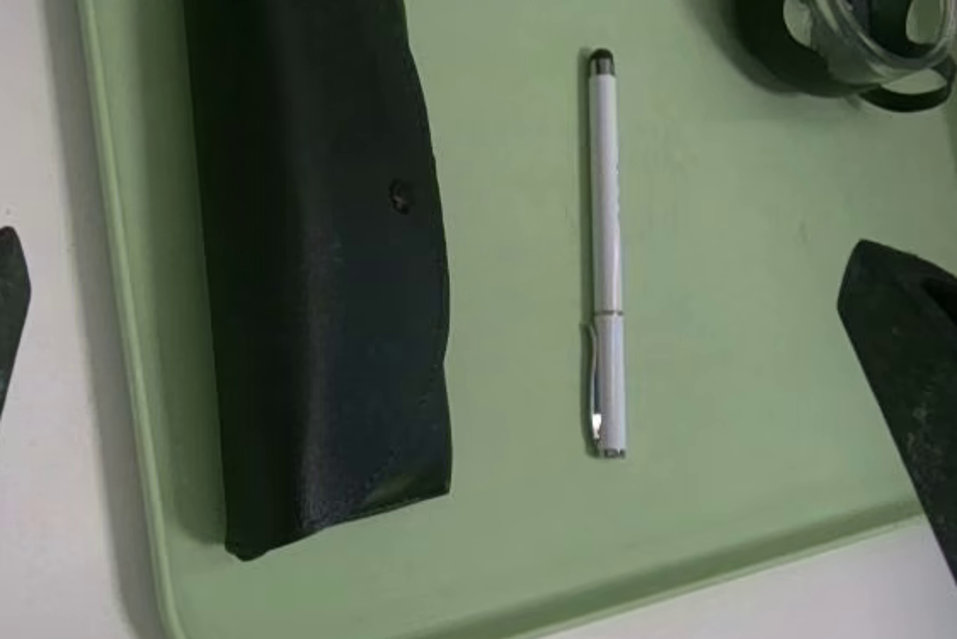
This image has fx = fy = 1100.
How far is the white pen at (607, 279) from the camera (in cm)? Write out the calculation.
True size ≈ 13.8 cm
Opposite edges: (607, 50), (607, 457)
Apparent size = 457 - 50 = 407 px
Distance = focal length · true size / apparent size = 1100 · 13.8 / 407 = 37.3 cm
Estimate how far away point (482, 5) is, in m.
0.36
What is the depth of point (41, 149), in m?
0.29
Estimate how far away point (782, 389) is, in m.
0.40
